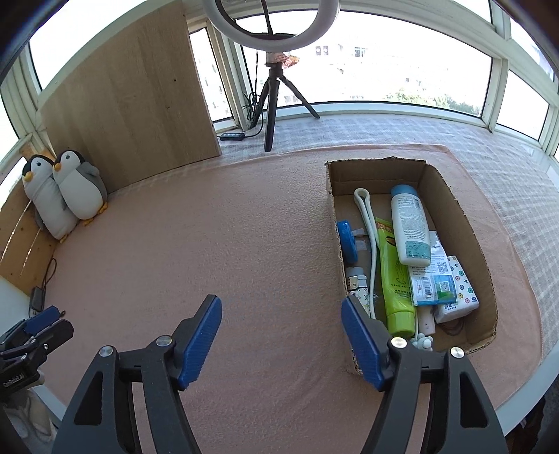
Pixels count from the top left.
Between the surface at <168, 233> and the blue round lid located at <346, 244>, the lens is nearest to the blue round lid located at <346, 244>.
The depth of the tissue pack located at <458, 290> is 17.1 centimetres.
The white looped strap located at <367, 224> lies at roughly 26.6 centimetres from the camera.
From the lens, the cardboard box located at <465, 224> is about 19.4 centimetres away.
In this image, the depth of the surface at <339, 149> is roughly 39.8 centimetres.
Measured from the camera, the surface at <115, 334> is 24.5 centimetres away.
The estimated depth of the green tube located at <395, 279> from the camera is 20.5 centimetres.
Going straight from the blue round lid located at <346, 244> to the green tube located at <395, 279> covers 6.7 centimetres.
